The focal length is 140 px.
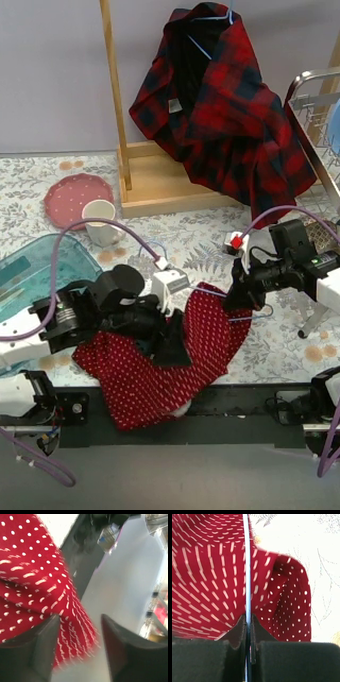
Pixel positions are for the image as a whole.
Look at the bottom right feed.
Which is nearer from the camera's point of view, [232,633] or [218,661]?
[218,661]

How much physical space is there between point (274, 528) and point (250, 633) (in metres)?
0.237

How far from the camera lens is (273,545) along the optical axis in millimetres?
264

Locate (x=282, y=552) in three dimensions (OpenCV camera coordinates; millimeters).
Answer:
(49, -85, 257)

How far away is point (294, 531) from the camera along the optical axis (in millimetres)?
253

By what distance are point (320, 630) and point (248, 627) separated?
166mm

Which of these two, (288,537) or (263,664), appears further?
(288,537)

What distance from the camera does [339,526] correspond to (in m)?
0.230

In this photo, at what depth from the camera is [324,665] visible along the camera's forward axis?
0.101 feet

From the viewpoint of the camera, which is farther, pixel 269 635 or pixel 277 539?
pixel 277 539

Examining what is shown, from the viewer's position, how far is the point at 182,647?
3.2cm

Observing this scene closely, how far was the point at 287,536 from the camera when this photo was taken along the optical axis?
25.7cm

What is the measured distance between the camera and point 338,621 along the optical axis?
0.716 feet

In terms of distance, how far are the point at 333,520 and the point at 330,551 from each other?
5.2 cm

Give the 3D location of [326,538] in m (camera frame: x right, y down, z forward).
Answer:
(0.118, -0.100, 0.235)

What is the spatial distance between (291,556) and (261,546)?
2.56 inches

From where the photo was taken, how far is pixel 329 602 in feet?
0.737

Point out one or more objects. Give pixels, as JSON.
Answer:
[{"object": "hanger", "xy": [246, 566]}, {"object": "skirt", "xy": [201, 573]}]
